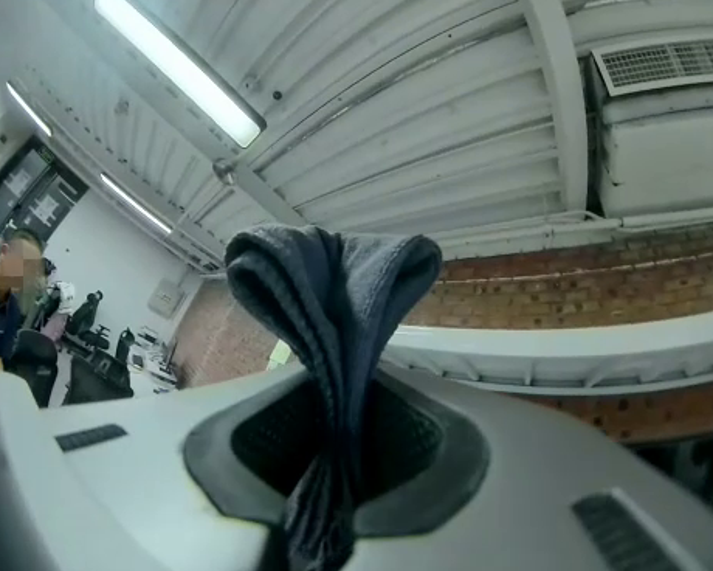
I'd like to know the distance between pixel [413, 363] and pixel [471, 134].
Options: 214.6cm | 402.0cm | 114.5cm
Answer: 114.5cm
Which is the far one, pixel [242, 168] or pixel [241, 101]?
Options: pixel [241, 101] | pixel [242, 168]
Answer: pixel [242, 168]
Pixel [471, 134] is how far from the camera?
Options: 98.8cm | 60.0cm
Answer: 98.8cm
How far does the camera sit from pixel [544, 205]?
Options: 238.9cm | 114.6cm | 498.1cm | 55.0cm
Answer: 114.6cm
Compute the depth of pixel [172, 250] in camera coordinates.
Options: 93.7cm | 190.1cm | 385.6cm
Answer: 385.6cm
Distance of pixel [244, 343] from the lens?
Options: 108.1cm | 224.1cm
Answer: 224.1cm
